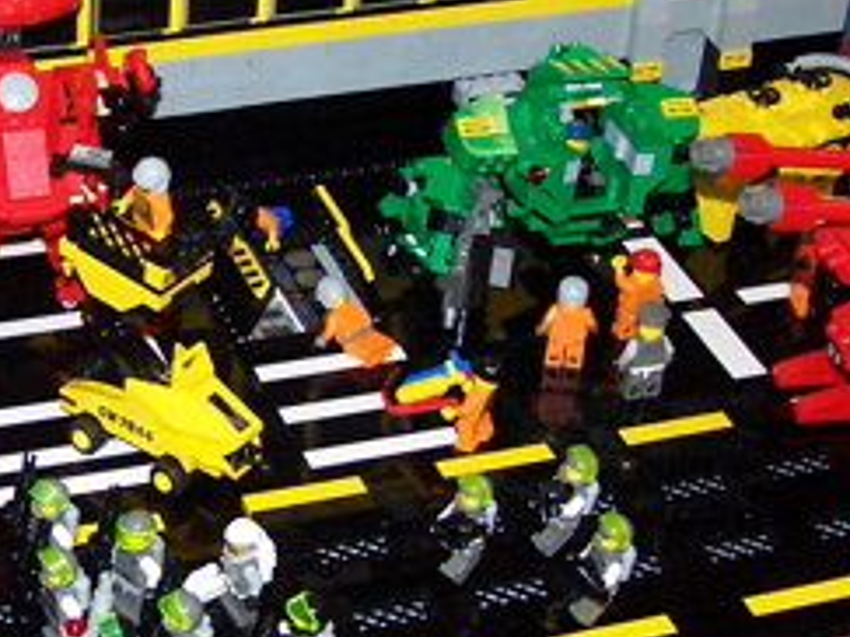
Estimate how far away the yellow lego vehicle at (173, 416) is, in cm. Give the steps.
Opposite edges: (69, 425), (264, 424)
Physical span: about 7.6 cm
Span in the image = sqrt((264 - 69)^2 + (425 - 424)^2) = 195 px
Focal length: about 2450 px
Depth = focal length * physical span / span in the image = 2450 * 7.6 / 195 = 95.5 cm
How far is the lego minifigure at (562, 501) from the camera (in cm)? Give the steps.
Opposite edges: (595, 453), (541, 555)
Physical span: about 4.3 cm
Span in the image = sqrt((595 - 541)^2 + (555 - 453)^2) = 115 px
Depth = focal length * physical span / span in the image = 2450 * 4.3 / 115 = 91.6 cm
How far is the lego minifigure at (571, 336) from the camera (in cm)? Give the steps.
Opposite edges: (584, 277), (547, 383)
Physical span: about 4.6 cm
Span in the image = sqrt((584 - 547)^2 + (383 - 277)^2) = 112 px
Depth = focal length * physical span / span in the image = 2450 * 4.6 / 112 = 100.6 cm
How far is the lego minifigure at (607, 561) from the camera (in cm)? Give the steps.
Opposite edges: (628, 519), (575, 622)
Physical span: about 4.2 cm
Span in the image = sqrt((628 - 575)^2 + (622 - 519)^2) = 116 px
Depth = focal length * physical span / span in the image = 2450 * 4.2 / 116 = 88.7 cm
